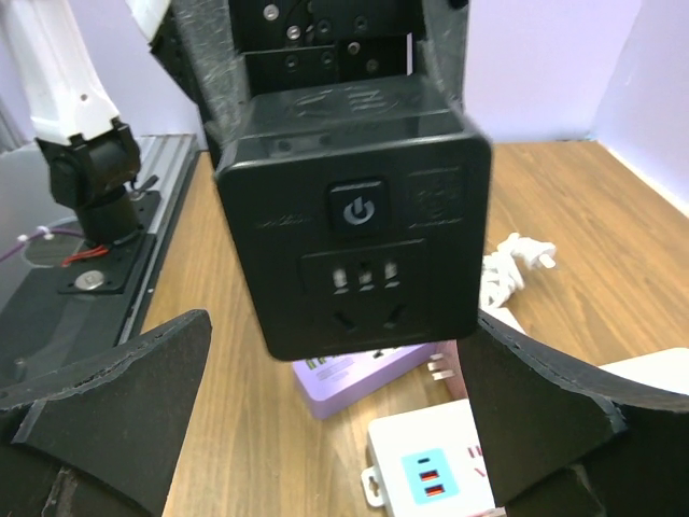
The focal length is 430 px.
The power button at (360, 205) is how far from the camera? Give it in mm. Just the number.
90
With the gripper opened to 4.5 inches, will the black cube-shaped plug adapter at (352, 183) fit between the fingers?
Yes.
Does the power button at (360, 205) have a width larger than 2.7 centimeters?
No.
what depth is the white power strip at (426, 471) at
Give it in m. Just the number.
0.29
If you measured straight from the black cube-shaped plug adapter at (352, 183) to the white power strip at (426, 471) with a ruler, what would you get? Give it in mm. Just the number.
268
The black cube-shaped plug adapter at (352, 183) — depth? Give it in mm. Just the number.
88
